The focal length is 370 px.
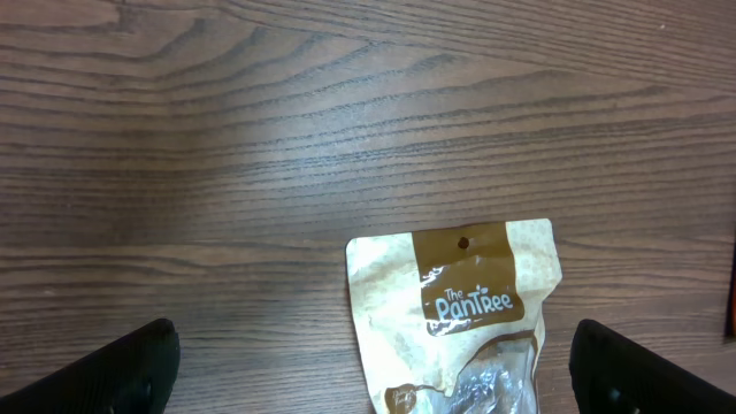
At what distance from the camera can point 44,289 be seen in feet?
0.629

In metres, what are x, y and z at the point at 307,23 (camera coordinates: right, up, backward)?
(-0.035, 0.105, -0.211)

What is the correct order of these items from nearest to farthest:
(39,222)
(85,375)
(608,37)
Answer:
1. (85,375)
2. (39,222)
3. (608,37)

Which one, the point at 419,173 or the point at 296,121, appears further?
the point at 419,173

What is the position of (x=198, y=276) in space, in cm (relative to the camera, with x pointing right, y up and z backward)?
(-9.8, -3.9, -21.2)

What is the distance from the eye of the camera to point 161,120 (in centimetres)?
19.7

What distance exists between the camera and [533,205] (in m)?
0.270

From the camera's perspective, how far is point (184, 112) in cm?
19.9

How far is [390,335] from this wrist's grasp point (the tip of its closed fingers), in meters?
0.151

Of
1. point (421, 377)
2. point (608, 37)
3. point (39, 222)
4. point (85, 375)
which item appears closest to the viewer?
point (85, 375)

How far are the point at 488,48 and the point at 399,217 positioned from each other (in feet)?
0.411

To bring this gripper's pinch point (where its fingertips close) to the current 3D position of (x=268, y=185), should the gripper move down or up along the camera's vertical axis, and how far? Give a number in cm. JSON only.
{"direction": "up", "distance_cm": 4.7}

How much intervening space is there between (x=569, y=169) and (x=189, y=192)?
0.258 m

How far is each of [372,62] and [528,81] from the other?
0.112 metres

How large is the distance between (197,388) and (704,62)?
17.40 inches

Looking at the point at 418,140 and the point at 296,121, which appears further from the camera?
the point at 418,140

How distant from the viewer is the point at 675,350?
334 millimetres

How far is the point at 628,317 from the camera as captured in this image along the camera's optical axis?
312mm

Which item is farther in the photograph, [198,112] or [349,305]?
[349,305]

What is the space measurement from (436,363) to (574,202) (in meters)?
0.157

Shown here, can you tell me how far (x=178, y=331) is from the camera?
21.3 cm

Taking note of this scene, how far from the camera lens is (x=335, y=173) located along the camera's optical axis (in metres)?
0.227

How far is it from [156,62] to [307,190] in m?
0.103

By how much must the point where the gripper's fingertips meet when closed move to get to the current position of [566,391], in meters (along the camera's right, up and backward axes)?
(0.047, -0.009, 0.009)

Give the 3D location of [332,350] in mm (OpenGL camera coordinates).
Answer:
(-24, -92, -241)

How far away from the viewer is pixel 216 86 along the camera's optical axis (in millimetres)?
202

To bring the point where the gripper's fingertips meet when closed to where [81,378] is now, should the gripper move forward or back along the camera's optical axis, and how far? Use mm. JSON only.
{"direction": "back", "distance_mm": 30}
